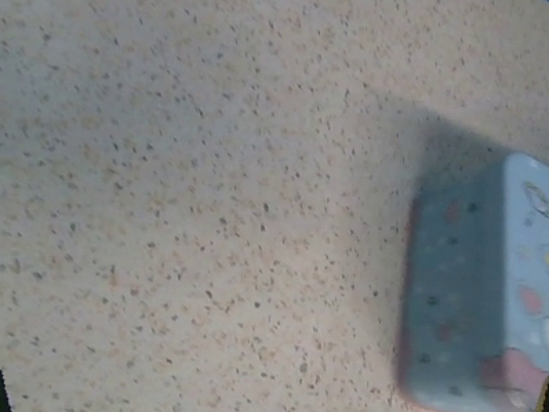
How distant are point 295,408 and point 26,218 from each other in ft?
0.502

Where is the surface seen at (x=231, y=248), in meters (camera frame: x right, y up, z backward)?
(-0.022, -0.021, -0.270)

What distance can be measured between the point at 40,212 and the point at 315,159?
6.01 inches

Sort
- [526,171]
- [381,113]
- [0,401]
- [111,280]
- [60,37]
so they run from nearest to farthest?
[0,401] → [111,280] → [60,37] → [526,171] → [381,113]

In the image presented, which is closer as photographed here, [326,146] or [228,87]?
[228,87]

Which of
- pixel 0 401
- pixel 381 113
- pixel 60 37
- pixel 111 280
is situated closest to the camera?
pixel 0 401

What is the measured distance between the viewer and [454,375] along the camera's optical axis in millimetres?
264

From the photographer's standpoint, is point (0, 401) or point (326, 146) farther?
point (326, 146)

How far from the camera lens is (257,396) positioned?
0.831ft

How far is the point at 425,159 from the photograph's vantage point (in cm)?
35.6

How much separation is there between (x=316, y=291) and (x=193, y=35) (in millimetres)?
157

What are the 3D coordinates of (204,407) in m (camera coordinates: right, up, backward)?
(-0.031, -0.090, -0.240)

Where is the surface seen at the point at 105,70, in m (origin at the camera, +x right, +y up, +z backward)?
(-0.085, 0.068, -0.268)

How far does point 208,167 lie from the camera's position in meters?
0.279

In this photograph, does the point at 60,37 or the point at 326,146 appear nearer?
the point at 60,37

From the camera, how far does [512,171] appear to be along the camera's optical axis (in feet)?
0.919

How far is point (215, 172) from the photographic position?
0.280 m

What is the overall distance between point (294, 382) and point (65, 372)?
108 mm

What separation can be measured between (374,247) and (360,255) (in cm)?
1.2

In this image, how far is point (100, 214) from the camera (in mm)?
245

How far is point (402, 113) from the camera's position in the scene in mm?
359

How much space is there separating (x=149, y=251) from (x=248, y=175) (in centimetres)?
7.0

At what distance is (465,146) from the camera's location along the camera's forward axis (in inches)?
14.91
